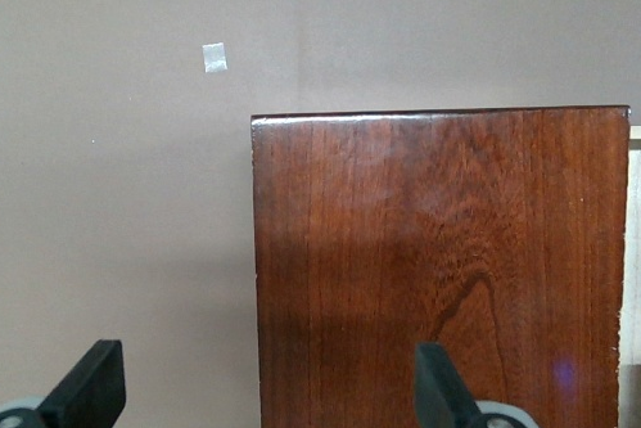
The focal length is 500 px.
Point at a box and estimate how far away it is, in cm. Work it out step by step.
Location: (438, 288)
Opposite edges: (257, 306), (622, 296)
Size in the image = √((622 - 257)² + (306 - 296)²) = 365 px
Physical size ≈ 25.4 cm
Distance from the camera = focal length · physical size / size in the image = 500 · 25.4 / 365 = 34.8 cm
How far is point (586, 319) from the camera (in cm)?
34.5
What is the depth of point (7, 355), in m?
0.59
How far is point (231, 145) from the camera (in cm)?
55.4
